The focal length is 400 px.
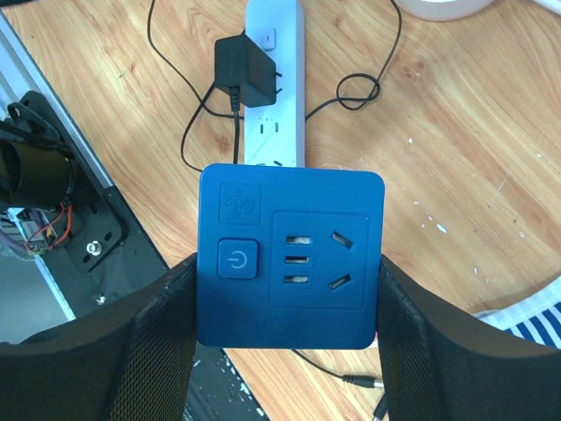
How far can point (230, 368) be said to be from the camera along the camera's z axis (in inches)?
14.08

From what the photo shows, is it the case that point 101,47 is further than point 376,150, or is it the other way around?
point 101,47

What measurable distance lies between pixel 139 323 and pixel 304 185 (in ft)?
0.197

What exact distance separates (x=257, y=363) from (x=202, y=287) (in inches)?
9.78

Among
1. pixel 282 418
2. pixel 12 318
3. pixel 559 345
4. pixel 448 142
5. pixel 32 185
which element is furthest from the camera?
pixel 12 318

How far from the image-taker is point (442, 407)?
70 millimetres

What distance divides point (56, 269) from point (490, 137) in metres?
0.430

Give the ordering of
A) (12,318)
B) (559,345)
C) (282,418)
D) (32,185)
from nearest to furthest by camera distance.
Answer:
(559,345)
(282,418)
(32,185)
(12,318)

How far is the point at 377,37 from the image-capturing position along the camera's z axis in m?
0.314

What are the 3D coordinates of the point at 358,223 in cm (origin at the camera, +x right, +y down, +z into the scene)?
(2.4, 0.4, 12.4)

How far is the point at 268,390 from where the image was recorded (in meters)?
0.343

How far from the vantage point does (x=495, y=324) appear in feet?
0.852

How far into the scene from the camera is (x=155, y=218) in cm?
39.1

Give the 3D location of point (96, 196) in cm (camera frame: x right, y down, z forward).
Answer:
(-18.0, -1.4, 40.7)

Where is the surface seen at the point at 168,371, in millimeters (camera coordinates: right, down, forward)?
(-30, 43, 109)

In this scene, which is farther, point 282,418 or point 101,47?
point 101,47

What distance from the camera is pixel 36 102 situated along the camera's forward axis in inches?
17.49

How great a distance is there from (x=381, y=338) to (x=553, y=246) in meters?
0.210

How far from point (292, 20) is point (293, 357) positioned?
27.2 cm

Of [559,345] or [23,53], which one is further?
[23,53]

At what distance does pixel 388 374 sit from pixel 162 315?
66mm

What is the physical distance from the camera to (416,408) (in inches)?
3.42

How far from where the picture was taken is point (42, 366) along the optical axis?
5.9cm
